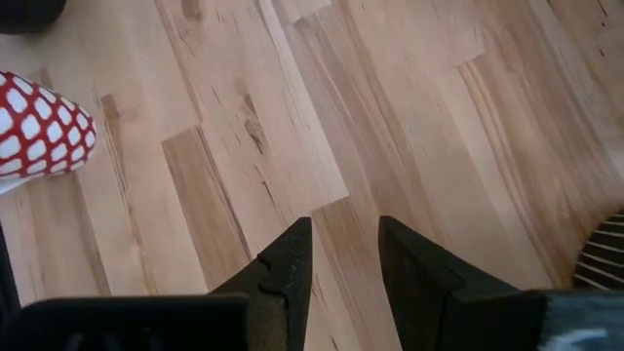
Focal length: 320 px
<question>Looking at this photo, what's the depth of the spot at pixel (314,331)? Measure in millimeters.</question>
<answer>233 millimeters</answer>
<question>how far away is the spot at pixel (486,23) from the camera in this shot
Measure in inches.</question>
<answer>9 inches</answer>
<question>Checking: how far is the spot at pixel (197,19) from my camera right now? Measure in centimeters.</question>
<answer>27 centimeters</answer>
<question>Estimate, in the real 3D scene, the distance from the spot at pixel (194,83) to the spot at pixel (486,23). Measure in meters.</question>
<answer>0.23 meters</answer>
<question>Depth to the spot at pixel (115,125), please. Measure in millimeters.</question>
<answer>279 millimeters</answer>
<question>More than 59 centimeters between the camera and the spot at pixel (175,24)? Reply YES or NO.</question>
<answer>NO</answer>
